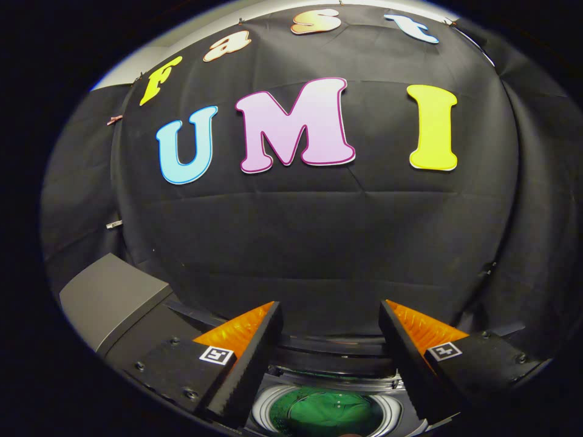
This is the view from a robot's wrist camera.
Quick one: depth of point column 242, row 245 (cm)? Around 72.7cm.
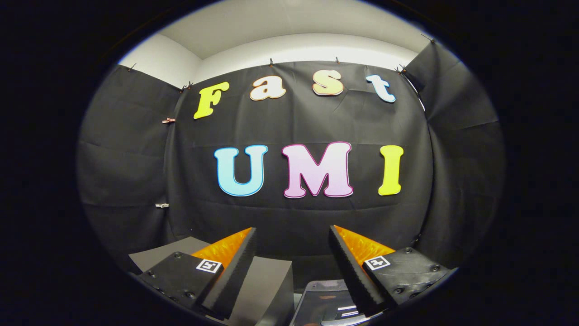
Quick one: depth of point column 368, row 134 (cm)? Around 71.9cm.
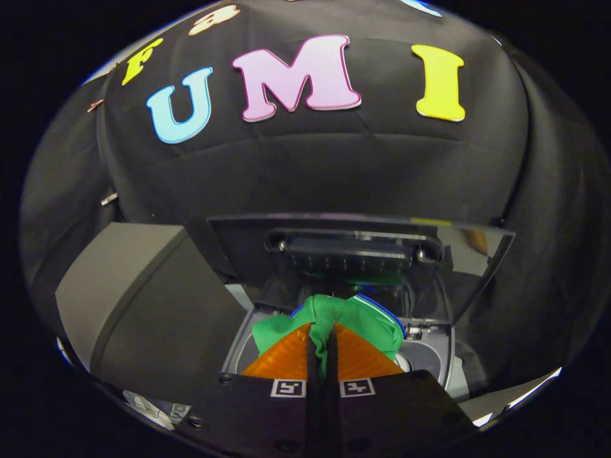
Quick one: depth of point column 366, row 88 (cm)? Around 41.8cm.
